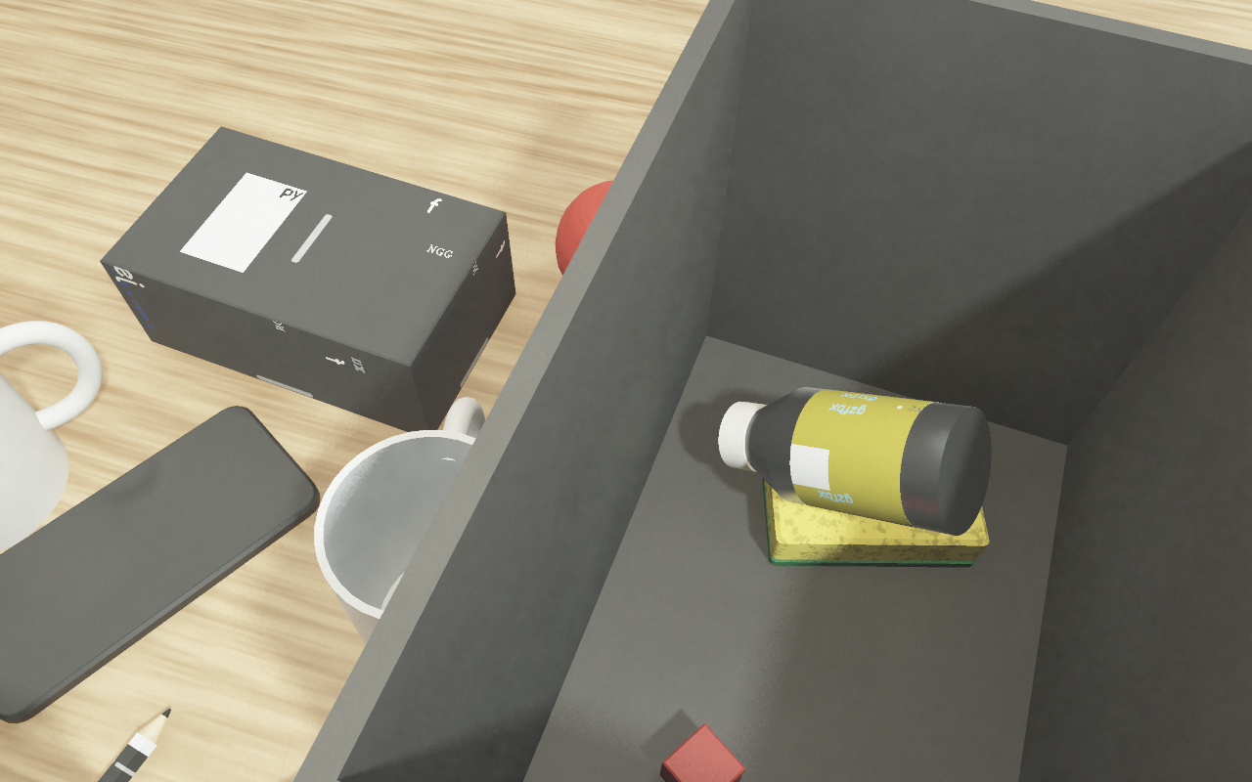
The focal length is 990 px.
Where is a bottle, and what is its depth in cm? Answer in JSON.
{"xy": [867, 455], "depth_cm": 37.7}
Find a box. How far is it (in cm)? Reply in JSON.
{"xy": [319, 278], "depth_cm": 45.5}
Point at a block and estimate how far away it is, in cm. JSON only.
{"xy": [702, 760], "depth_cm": 37.7}
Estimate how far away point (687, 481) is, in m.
0.469
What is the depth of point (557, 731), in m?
0.405
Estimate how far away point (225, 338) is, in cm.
47.6
